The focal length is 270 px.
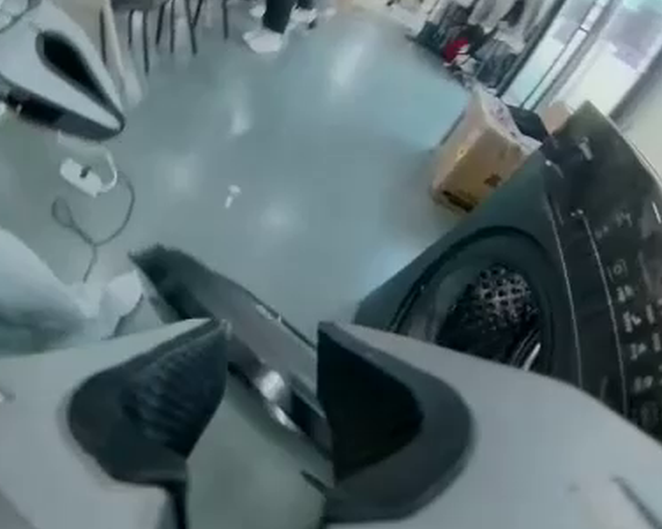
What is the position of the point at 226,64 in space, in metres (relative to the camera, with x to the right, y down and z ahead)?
(-0.645, -1.290, 1.314)

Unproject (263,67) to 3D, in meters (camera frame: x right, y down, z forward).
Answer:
(-0.410, -1.305, 1.420)

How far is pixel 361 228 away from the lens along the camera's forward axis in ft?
3.71

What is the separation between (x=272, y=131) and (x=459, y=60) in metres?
2.70

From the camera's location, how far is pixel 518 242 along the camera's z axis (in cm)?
39.3

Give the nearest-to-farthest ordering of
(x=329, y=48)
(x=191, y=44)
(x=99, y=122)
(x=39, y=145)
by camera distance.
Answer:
(x=99, y=122)
(x=39, y=145)
(x=191, y=44)
(x=329, y=48)

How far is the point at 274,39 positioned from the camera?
1439 millimetres

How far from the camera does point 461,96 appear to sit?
7.326 ft

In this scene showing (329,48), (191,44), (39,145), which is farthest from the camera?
(329,48)

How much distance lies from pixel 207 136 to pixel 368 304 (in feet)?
3.26

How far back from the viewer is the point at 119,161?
827 millimetres

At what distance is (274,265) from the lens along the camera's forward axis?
3.048 feet

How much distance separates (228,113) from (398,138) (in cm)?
101.5

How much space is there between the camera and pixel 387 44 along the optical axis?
2.34 meters

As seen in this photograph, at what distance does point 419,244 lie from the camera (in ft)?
3.96

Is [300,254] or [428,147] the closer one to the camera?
[300,254]

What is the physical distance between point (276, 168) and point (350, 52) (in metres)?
1.75

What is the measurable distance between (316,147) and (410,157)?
0.58 m

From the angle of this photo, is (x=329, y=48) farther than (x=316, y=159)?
Yes

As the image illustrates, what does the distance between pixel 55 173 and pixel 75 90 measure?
114.8 cm

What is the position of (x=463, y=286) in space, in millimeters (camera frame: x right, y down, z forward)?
(284, 55, 581)

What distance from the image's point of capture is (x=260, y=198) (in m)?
1.01

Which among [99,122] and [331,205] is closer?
[99,122]
